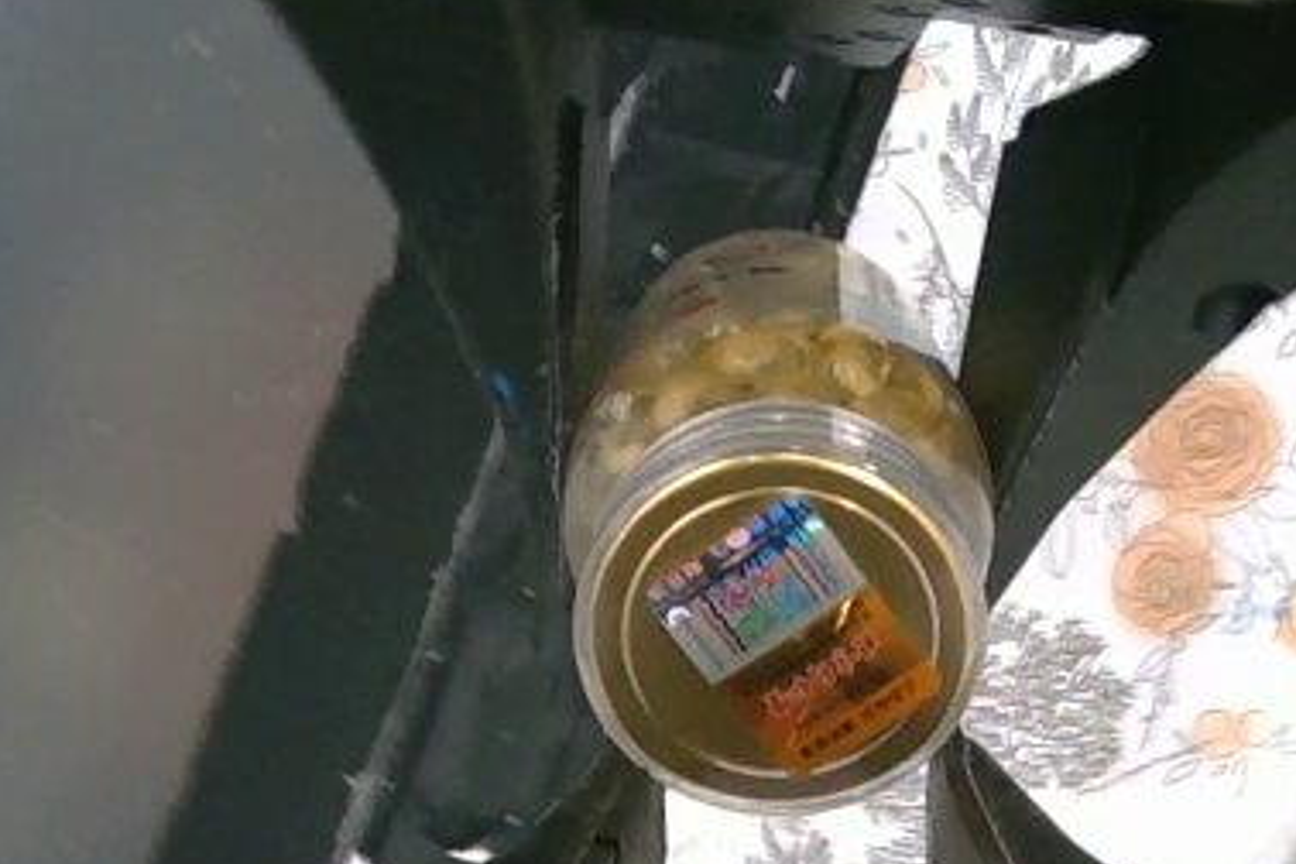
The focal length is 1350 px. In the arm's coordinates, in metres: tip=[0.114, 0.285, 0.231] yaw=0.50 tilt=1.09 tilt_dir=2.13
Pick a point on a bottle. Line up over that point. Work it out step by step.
Bottle: at (776, 478)
Spot straight below the gripper: (797, 770)
Gap right in the picture ≈ 0.002 m
Gap up in the picture ≈ 0.024 m
Picture right, in the arm's axes = (cos(yaw), sin(yaw)) = (cos(0.50), sin(0.50)) = (0.878, 0.479)
Picture up, in the arm's axes = (-sin(yaw), cos(yaw)) = (-0.479, 0.878)
Move = gap right · picture right + gap up · picture up = 0.002 · (0.878, 0.479) + 0.024 · (-0.479, 0.878) = (-0.010, 0.022) m
Goal = tip + move = (0.114, 0.285) + (-0.010, 0.022) = (0.104, 0.307) m
Distance to move = √((-0.010)² + 0.022²) = 0.024 m
Lined up to begin with (within 0.02 m)? 0.024 ≥ 0.02, so no
